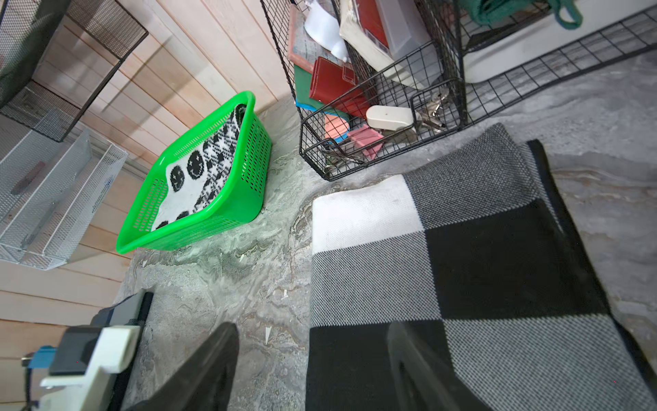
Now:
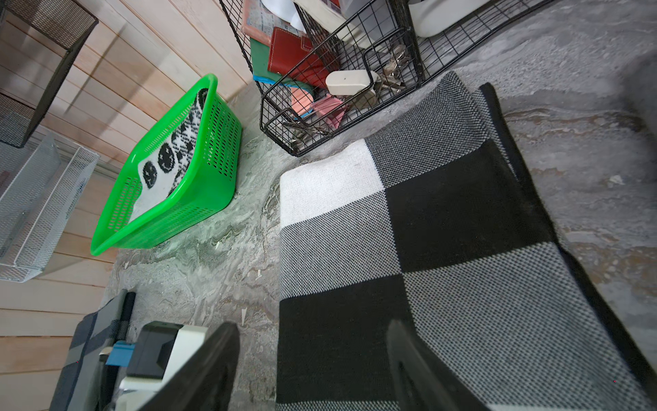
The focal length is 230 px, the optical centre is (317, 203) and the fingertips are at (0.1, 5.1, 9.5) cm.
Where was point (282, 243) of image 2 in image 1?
[314, 269]
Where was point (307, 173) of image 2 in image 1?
[342, 201]
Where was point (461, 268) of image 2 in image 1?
[506, 324]
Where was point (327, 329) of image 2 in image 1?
[361, 365]
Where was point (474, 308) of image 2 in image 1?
[519, 367]
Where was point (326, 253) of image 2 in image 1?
[360, 286]
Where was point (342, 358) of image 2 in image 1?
[377, 398]
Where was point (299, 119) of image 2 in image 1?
[336, 146]
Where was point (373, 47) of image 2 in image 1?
[419, 89]
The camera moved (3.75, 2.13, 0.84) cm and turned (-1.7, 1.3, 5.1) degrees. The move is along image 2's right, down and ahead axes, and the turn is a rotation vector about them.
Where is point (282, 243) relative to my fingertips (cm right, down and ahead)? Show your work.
In image 1: (314, 269)
Lens distortion: small
Corrected for the turn = (314, 269) rotated by (1.7, -1.3, -5.1) degrees = (314, 262)
Shift in x = 314 - 282 = 32 px
Pixels from centre = 314 - 317 = -3 px
Depth = (focal length * move right - pixels from centre * move ahead) / shift = (230 * 3.75 - (-3) * 0.84) / 32 = (862.5 - (-2.52)) / 32 = 865.02 / 32 = 27.0 cm
Right of the camera: about -4.1 cm
Down from the camera: about 4.4 cm
Offset = (right, down, depth) - fingertips = (-4.1, 4.4, 27.0) - (0.1, 5.1, 9.5) = (-4.2, -0.7, 17.5) cm
Would closing now pinch that exact spot? no
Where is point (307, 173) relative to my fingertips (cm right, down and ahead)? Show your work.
In image 1: (342, 201)
Lens distortion: small
Corrected for the turn = (342, 201) rotated by (1.7, -1.3, -5.1) degrees = (336, 192)
Shift in x = 336 - 307 = 29 px
Pixels from centre = 336 - 317 = 19 px
Depth = (focal length * move right - pixels from centre * move ahead) / shift = (230 * 3.75 - 19 * 0.84) / 29 = (862.5 - 15.96) / 29 = 846.54 / 29 = 29.2 cm
Right of the camera: about -1.2 cm
Down from the camera: about -3.5 cm
Offset = (right, down, depth) - fingertips = (-1.2, -3.5, 29.2) - (0.1, 5.1, 9.5) = (-1.3, -8.6, 19.7) cm
Would closing now pinch that exact spot? no
